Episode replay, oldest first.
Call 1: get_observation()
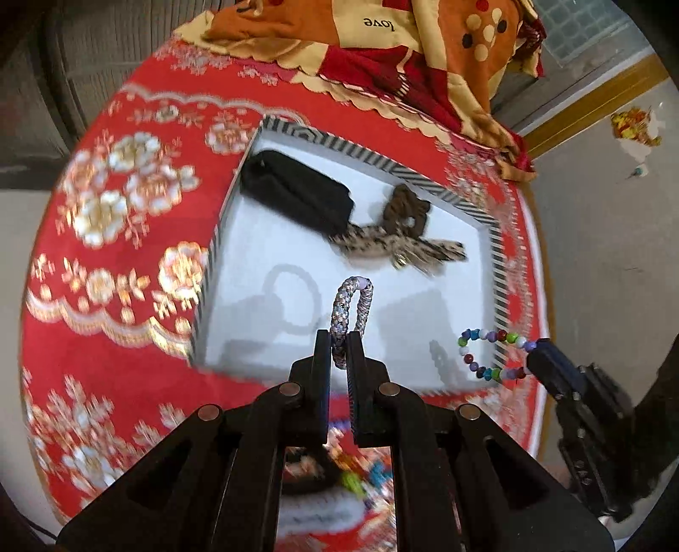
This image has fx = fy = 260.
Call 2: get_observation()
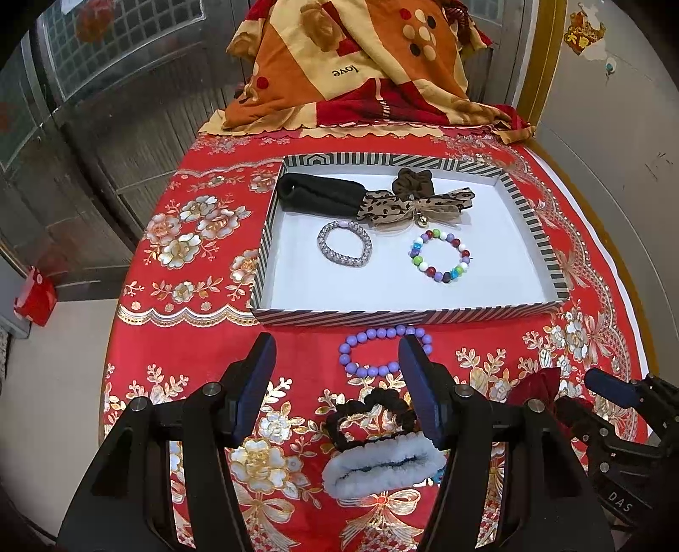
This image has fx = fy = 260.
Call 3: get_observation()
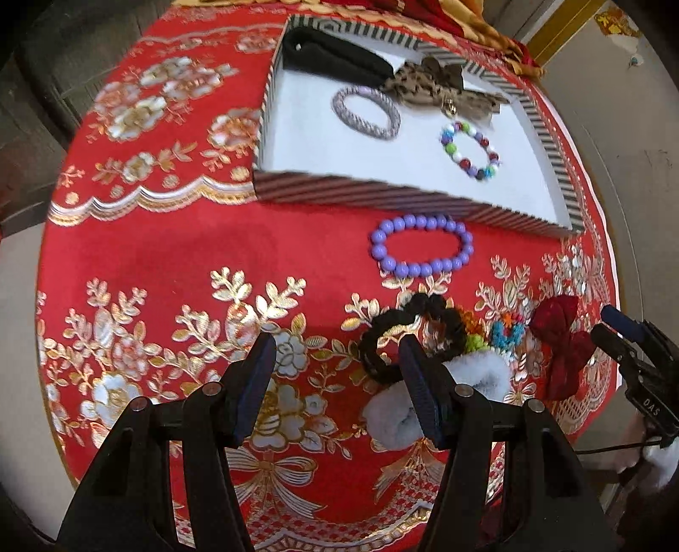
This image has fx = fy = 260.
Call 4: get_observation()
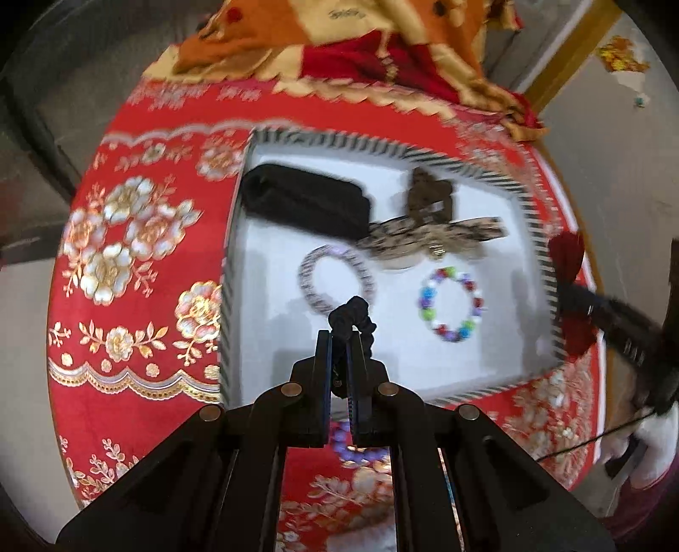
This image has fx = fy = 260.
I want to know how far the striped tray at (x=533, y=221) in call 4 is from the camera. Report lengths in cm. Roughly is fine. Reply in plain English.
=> The z-distance from the camera to the striped tray at (x=533, y=221) in call 4 is 26 centimetres.
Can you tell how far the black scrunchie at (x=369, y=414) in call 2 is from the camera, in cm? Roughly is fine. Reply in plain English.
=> Measured from the camera, the black scrunchie at (x=369, y=414) in call 2 is 20 centimetres away.
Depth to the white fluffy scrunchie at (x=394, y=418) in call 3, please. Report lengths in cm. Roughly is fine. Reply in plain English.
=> The white fluffy scrunchie at (x=394, y=418) in call 3 lies at roughly 11 centimetres from the camera.
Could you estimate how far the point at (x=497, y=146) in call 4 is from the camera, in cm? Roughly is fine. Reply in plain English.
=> The camera sees the point at (x=497, y=146) in call 4 at a depth of 34 centimetres.
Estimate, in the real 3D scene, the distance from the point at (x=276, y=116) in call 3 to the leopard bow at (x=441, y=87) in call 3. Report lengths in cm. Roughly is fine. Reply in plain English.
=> The Euclidean distance from the point at (x=276, y=116) in call 3 to the leopard bow at (x=441, y=87) in call 3 measures 17 centimetres.
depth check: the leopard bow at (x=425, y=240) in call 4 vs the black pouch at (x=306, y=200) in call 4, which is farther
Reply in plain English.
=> When the leopard bow at (x=425, y=240) in call 4 and the black pouch at (x=306, y=200) in call 4 are compared by camera distance, the farther is the leopard bow.
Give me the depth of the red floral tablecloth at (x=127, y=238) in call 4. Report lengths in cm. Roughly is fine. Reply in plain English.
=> In camera coordinates, the red floral tablecloth at (x=127, y=238) in call 4 has a depth of 18 centimetres.
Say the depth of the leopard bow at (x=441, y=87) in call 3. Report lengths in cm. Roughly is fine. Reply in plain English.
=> Measured from the camera, the leopard bow at (x=441, y=87) in call 3 is 20 centimetres away.
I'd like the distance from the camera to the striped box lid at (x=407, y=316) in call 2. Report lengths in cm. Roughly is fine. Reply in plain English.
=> The striped box lid at (x=407, y=316) in call 2 has a depth from the camera of 21 centimetres.
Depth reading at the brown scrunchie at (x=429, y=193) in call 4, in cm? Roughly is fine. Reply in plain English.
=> The brown scrunchie at (x=429, y=193) in call 4 lies at roughly 22 centimetres from the camera.
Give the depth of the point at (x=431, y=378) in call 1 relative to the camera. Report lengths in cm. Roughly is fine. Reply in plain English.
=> Along the camera's viewing axis, the point at (x=431, y=378) in call 1 is 26 centimetres out.
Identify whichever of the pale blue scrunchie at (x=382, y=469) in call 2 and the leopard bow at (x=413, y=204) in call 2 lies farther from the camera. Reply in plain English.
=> Looking at the pale blue scrunchie at (x=382, y=469) in call 2 and the leopard bow at (x=413, y=204) in call 2, the one further back is the leopard bow.
